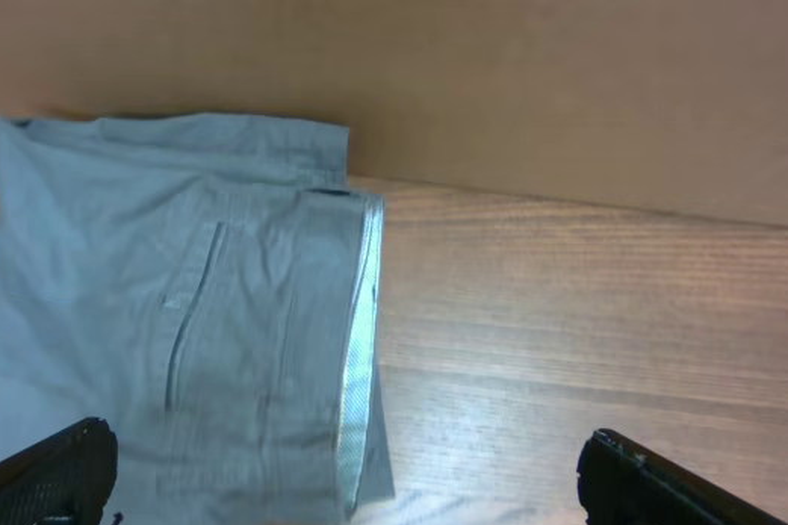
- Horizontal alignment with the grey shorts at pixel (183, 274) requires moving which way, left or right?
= left
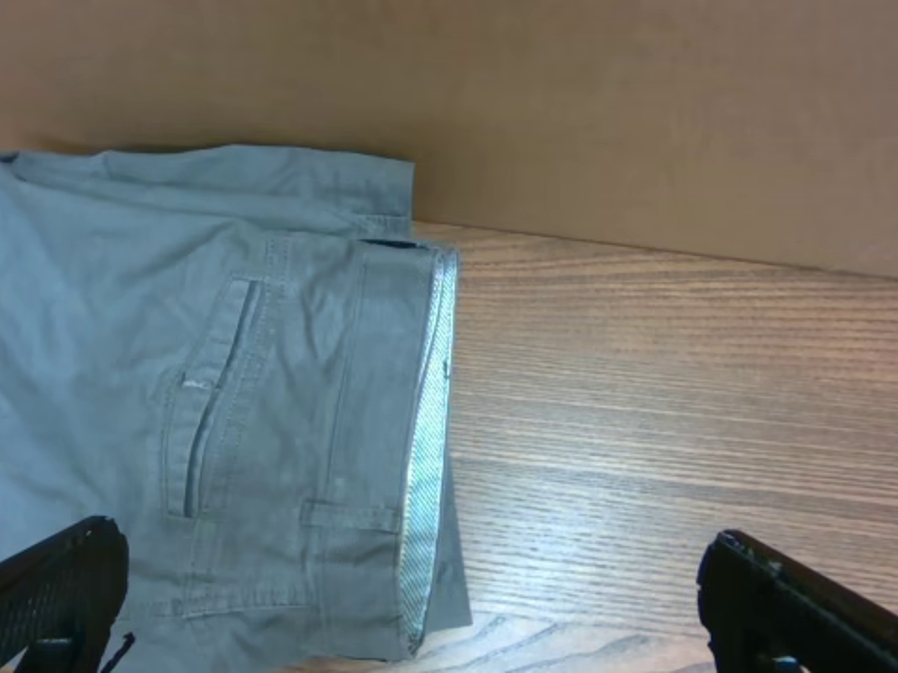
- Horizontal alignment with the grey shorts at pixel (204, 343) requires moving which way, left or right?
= left
